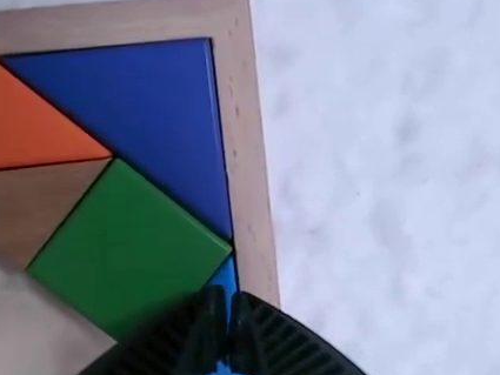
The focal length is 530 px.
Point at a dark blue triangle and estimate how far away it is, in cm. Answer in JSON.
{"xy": [145, 111], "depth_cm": 12.8}
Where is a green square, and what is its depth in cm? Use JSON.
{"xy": [127, 245], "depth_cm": 13.2}
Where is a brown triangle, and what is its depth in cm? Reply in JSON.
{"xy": [14, 211], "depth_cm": 12.9}
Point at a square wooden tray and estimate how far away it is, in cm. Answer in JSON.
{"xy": [237, 86], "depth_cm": 13.0}
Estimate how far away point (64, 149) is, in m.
0.13
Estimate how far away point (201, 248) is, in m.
0.13
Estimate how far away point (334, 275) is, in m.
0.14
